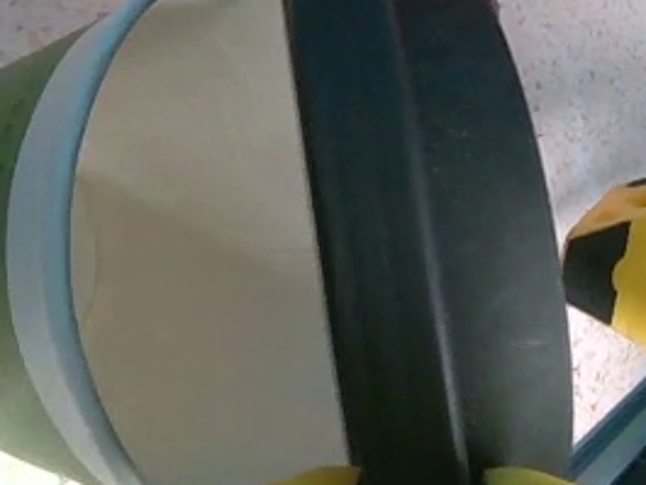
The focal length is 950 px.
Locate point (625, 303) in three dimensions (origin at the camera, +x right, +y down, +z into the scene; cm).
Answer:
(6.7, 1.3, 20.7)

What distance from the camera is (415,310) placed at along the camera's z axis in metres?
0.08

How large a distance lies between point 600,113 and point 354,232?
0.38 metres

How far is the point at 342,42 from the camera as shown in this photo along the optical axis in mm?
82

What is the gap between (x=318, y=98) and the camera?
0.265 ft

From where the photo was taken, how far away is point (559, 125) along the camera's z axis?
0.41 m

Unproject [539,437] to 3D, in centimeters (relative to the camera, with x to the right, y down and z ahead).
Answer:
(2.1, 1.9, 9.1)

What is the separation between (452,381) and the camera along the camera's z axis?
7.9 cm

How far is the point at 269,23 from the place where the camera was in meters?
0.14

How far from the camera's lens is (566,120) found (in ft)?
1.34

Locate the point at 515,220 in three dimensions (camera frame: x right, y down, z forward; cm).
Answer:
(1.9, -0.2, 9.0)

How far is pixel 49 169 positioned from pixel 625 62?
40.2cm

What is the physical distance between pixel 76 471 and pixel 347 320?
54 mm

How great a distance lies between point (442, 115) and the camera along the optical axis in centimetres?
9.0

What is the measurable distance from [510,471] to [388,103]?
0.04 meters

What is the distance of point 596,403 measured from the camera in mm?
420
